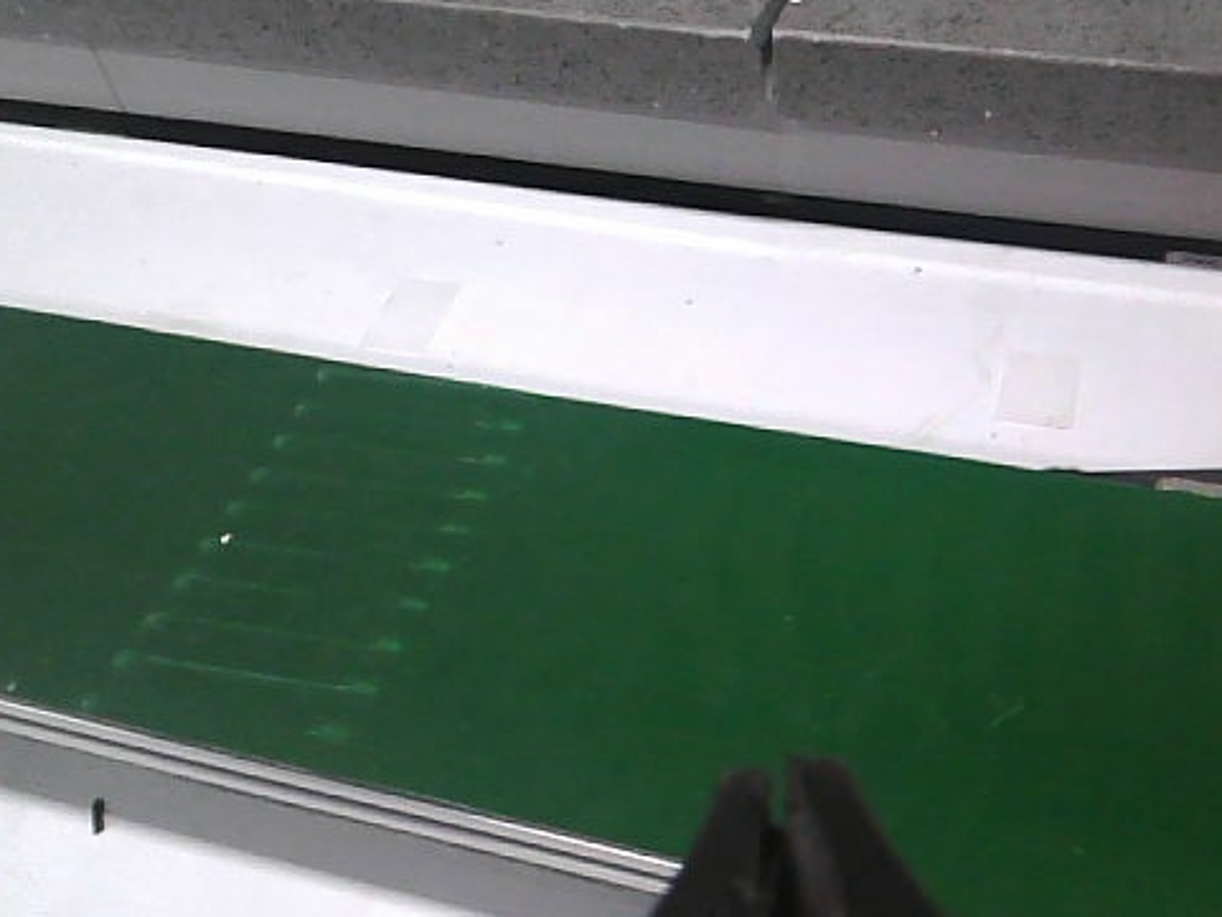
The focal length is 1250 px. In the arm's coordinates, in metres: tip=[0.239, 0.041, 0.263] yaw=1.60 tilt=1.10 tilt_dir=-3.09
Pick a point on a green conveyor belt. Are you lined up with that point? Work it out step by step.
Green conveyor belt: pixel (1131, 717)
Spot straight below the gripper: below the image
Error right in the image ≈ 0.077 m
Error up in the image ≈ 0.126 m
Image right, in the arm's axes = (cos(yaw), sin(yaw)) = (cos(1.60), sin(1.60)) = (-0.029, 1.000)
Image up, in the arm's axes = (-sin(yaw), cos(yaw)) = (-1.000, -0.029)
Move = error right * image right + error up * image up = 0.077 * (-0.029, 1.000) + 0.126 * (-1.000, -0.029) = (-0.128, 0.073) m
Target = tip + move = (0.239, 0.041) + (-0.128, 0.073) = (0.111, 0.114) m
Length of the move = sqrt((-0.128)^2 + 0.073^2) = 0.147 m
Lined up (within 0.02 m)? 0.147 >= 0.02, so no
